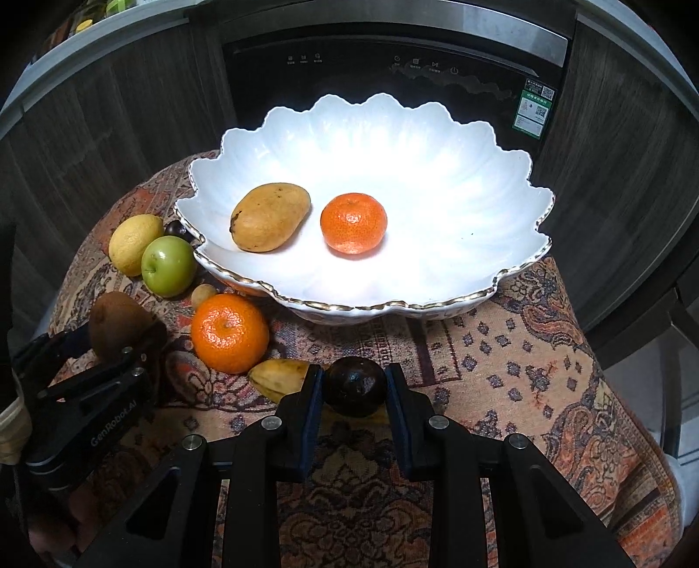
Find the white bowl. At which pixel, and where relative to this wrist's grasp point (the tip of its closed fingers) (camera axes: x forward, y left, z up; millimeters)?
(436, 144), offset (113, -88, 203)

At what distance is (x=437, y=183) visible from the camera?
0.782 ft

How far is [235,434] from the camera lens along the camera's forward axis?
0.135 metres

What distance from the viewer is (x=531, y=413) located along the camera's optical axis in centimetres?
13.3

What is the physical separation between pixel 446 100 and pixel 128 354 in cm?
44.9

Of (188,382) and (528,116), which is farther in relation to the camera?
(528,116)

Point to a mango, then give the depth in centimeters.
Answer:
[269, 216], 17.1 centimeters

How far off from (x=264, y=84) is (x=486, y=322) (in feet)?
1.776

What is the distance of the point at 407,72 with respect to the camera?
0.916 feet

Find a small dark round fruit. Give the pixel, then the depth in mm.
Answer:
(355, 384), 104 mm

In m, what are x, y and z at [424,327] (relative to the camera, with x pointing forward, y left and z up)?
(0.169, -0.046, -0.018)

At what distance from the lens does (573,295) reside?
435 mm

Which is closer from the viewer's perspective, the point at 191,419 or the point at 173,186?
the point at 191,419

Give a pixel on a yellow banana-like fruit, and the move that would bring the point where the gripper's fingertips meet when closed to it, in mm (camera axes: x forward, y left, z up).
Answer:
(279, 377), offset (5, 40, -4)

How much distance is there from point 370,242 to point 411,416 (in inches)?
4.82

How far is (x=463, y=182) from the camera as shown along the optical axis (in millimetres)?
227

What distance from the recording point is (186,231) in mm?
214

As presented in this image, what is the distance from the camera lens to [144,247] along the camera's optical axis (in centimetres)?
17.9

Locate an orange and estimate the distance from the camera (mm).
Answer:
(229, 332), 135 mm

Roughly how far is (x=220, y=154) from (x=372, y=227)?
162 mm

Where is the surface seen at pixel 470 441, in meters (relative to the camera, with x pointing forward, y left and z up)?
(0.064, -0.033, -0.040)

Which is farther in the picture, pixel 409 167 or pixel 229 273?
pixel 409 167

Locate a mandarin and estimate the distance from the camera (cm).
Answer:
(354, 223), 16.9 cm
